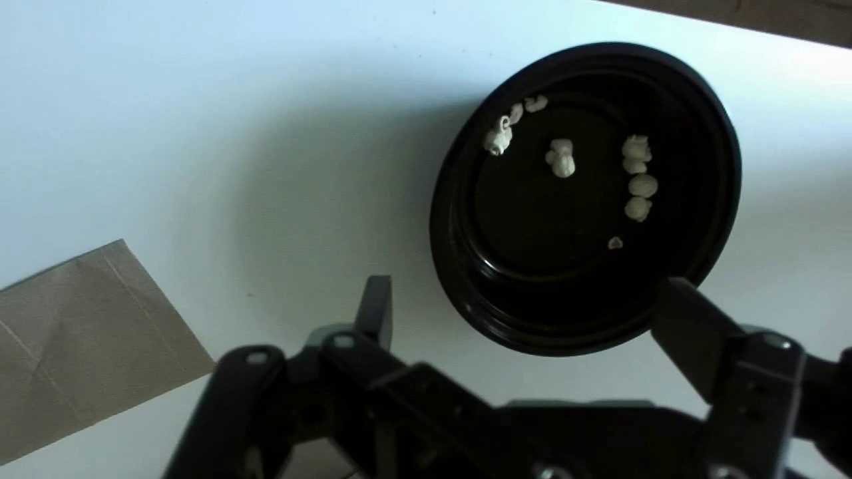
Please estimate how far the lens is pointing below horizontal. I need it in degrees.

67°.

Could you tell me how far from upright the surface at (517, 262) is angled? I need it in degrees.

89°.

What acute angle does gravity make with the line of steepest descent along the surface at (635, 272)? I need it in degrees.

17°.

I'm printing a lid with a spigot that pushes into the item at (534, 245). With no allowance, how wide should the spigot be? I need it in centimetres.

16.5cm.

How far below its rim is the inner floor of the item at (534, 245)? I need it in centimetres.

5.1cm.

